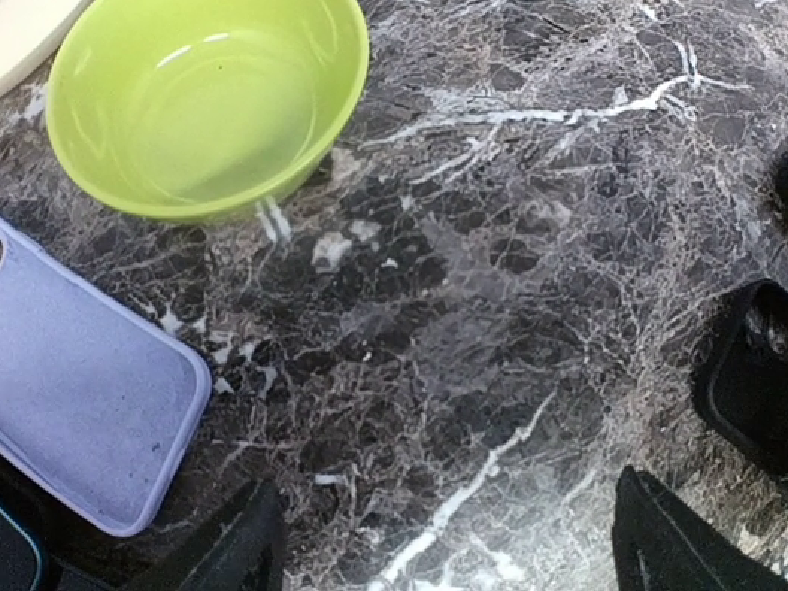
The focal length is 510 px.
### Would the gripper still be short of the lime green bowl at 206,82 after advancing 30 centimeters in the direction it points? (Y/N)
N

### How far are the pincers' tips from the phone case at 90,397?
5.5 inches

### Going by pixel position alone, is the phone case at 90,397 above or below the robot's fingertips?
Above

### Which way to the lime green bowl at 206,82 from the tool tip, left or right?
Left

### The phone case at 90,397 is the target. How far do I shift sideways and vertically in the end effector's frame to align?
Left 5.0 inches / down 1.1 inches

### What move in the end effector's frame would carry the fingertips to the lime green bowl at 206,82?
Left 3.8 inches / up 2.7 inches / forward 5.2 inches

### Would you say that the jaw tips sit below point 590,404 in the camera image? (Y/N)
Y

